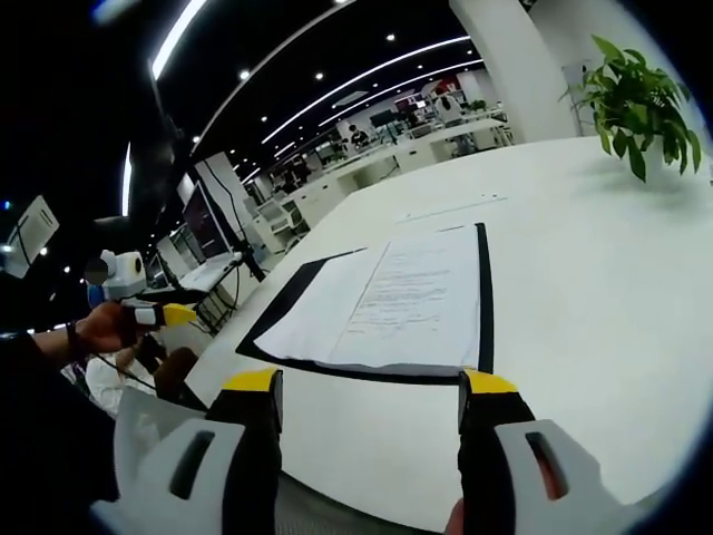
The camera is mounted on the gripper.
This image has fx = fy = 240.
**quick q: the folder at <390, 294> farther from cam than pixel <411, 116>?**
No

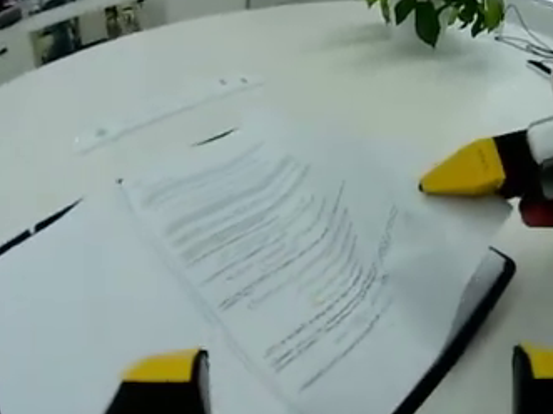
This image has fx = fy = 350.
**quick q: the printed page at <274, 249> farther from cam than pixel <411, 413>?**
Yes

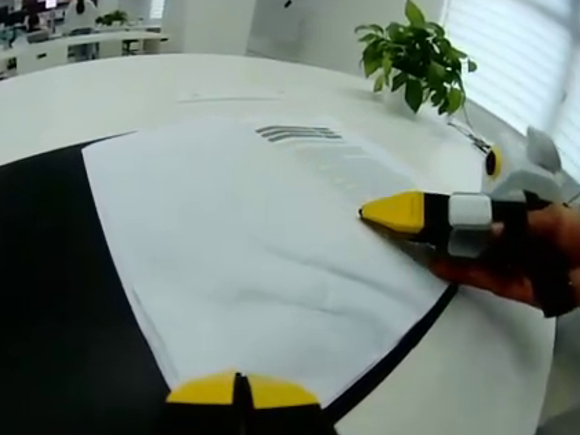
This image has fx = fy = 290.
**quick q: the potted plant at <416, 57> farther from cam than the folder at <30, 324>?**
Yes

